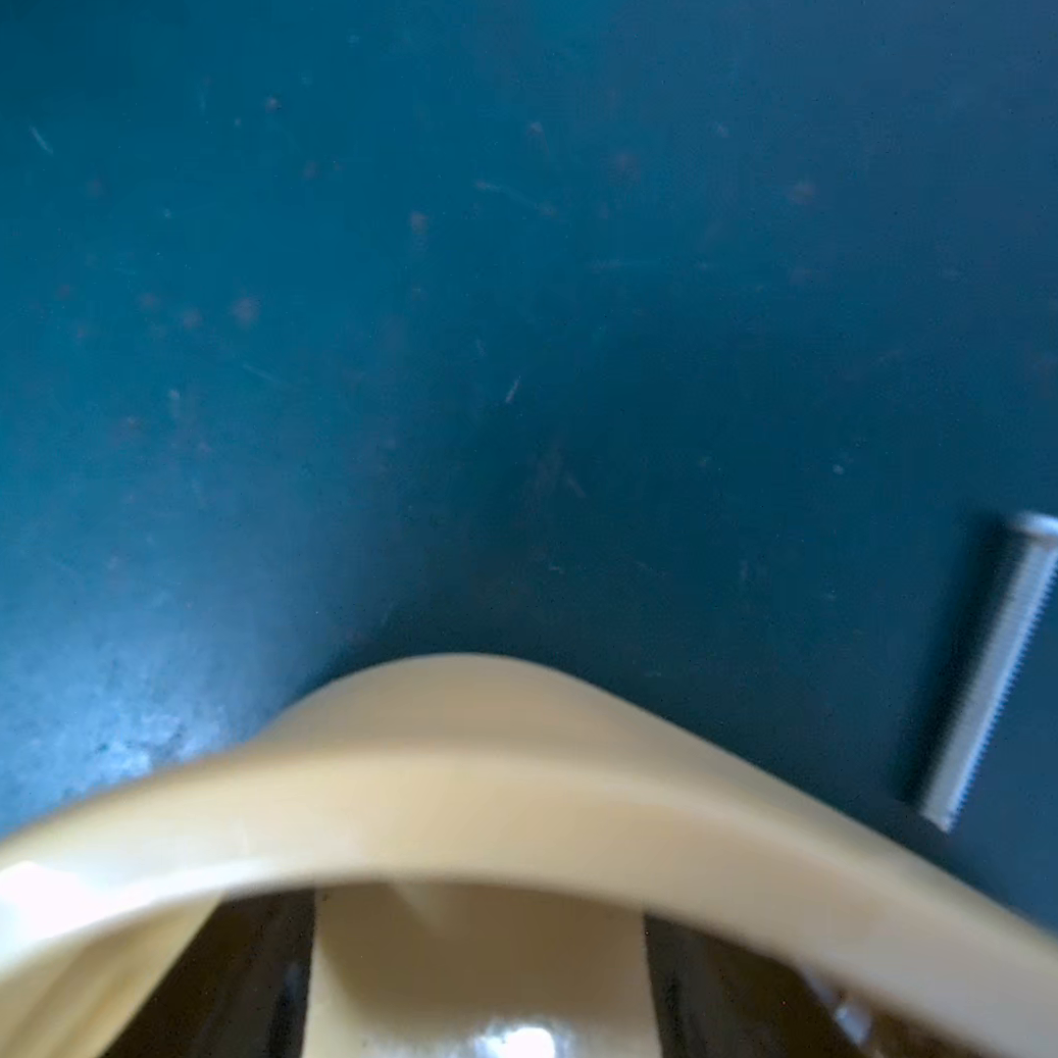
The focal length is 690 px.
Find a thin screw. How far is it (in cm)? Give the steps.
Location: (1053, 537)
Endpoints: (920, 800), (1057, 519)
Apparent span = √((1057 - 920)² + (800 - 519)²) = 313 px
Real span ≈ 4.3 cm
Depth = focal length · real span / apparent span = 690 · 4.3 / 313 = 9.5 cm
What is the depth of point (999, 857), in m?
0.100
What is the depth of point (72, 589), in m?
0.103
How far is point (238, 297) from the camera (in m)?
0.102
